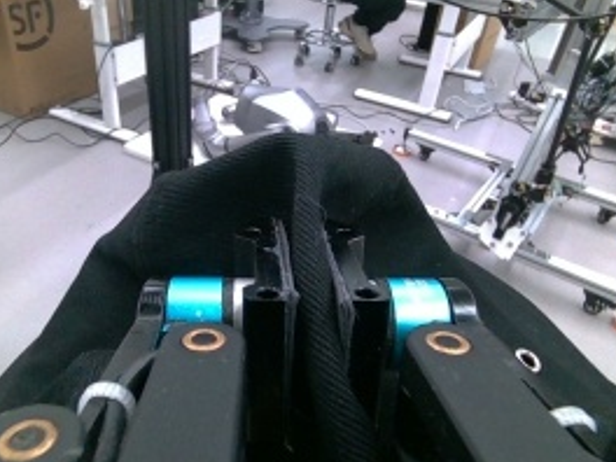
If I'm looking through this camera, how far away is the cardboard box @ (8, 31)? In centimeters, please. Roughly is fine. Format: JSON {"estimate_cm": 192}
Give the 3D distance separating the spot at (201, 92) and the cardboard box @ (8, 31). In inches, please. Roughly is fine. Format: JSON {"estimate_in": 38}
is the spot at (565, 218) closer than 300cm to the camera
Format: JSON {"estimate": true}
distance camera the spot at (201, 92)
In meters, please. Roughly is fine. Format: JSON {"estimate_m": 2.61}
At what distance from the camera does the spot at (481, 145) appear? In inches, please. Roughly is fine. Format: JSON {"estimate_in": 95}
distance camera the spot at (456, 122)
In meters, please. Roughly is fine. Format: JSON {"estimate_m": 2.59}
